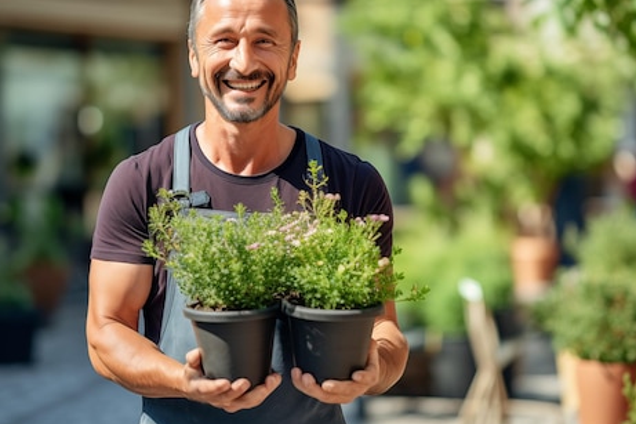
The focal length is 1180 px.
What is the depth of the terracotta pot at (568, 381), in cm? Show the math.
Endpoints: (566, 350), (567, 411)
Actual size ≈ 25.2 cm
Apparent size = √((567 − 566)² + (411 − 350)²) = 61 px
Depth = focal length × actual size ÷ apparent size = 1180 × 25.2 ÷ 61 = 487.5 cm
